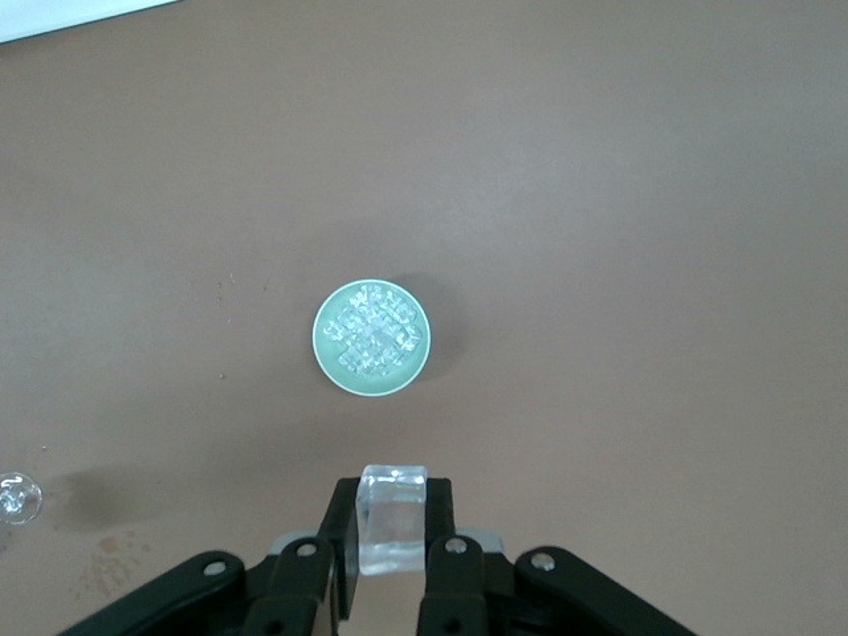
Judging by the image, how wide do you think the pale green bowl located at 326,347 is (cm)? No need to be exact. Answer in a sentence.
The real-world width of the pale green bowl located at 326,347 is close to 14 cm.

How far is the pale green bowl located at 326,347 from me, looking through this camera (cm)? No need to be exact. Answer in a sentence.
From where the picture was taken, the pale green bowl located at 326,347 is about 60 cm away.

